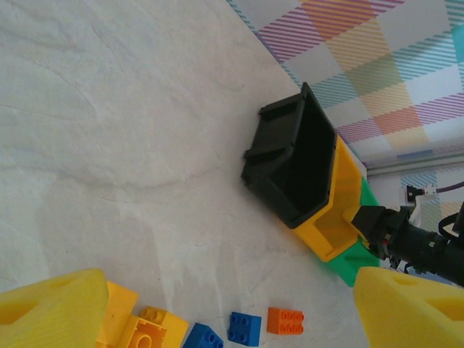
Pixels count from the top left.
Input: Along the horizontal axis, is the end effector right of the orange brick at column 284, row 322? Return JSON.
Output: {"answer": false}
Input: As pictured, are the gripper fingers to the left or the right of the blue brick at column 243, row 330? Return JSON.
Output: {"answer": "left"}
